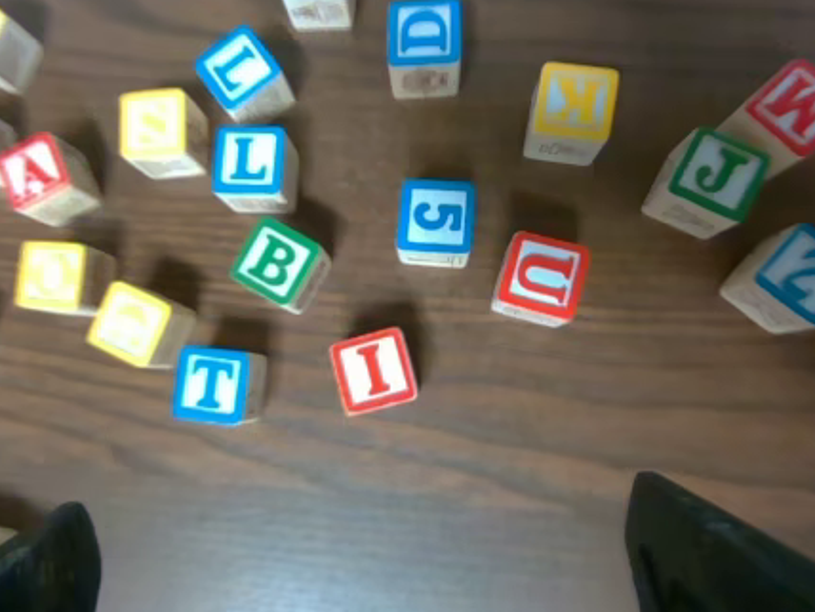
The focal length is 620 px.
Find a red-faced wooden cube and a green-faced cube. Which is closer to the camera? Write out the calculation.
Red-faced wooden cube: pixel (50, 182), depth ≈ 27.9 cm
Green-faced cube: pixel (715, 170), depth ≈ 23.6 cm
Depths: 23.6 < 27.9
Closer to the camera: green-faced cube
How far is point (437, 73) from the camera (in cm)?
26.4
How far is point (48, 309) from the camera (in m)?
0.276
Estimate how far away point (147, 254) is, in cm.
30.0
